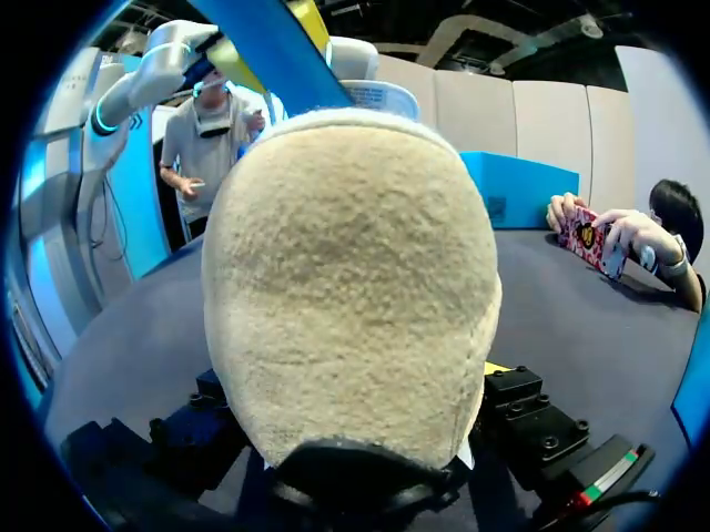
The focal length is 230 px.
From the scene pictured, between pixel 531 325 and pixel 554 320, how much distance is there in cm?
2.8

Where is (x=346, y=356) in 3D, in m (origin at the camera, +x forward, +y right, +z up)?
(0.046, -0.005, -0.017)

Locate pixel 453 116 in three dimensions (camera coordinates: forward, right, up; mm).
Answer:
(1702, 759, 1432)

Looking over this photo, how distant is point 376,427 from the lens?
0.044m

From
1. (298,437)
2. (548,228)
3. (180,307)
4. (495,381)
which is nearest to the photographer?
(298,437)

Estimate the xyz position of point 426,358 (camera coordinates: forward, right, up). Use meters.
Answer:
(0.048, 0.012, -0.019)

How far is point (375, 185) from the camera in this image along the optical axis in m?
0.045

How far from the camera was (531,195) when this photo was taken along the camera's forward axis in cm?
36.2

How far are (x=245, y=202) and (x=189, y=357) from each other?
0.545ft

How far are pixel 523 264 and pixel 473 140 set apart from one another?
2089 mm

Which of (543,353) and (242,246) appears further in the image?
(543,353)

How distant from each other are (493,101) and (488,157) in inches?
84.08

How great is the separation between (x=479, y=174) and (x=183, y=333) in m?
0.471

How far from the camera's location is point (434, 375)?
0.048 m

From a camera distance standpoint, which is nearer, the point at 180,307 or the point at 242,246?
the point at 242,246

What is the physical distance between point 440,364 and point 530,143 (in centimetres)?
247.1

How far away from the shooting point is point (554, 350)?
124mm

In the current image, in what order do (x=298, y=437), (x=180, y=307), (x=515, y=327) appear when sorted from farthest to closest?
(x=180, y=307) → (x=515, y=327) → (x=298, y=437)

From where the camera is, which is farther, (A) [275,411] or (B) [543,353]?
(B) [543,353]

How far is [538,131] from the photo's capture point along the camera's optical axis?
1.436 m

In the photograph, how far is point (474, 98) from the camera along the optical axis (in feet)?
5.187

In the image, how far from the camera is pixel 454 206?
1.93 inches

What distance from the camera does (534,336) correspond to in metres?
0.141
